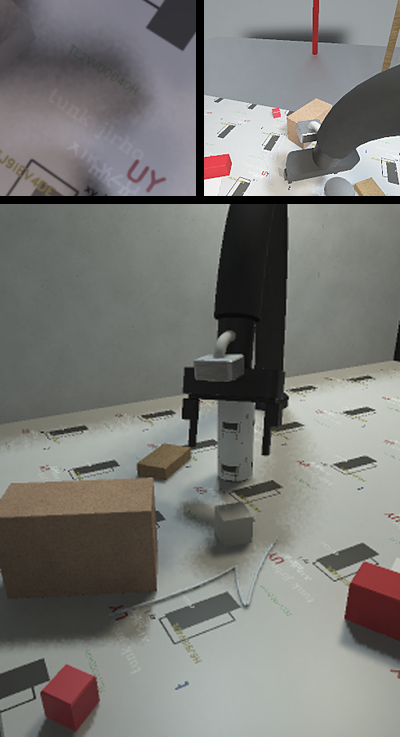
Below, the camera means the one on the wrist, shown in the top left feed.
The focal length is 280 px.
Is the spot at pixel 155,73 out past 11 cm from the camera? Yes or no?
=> yes
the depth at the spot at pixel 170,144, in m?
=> Depth: 0.180 m.
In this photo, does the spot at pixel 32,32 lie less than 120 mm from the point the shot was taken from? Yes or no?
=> no
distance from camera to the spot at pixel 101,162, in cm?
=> It's about 17.4 cm away.
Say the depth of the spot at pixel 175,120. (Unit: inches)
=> Somewhere near 7.1 in.
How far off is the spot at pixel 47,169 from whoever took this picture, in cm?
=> It's roughly 17.0 cm from the lens.
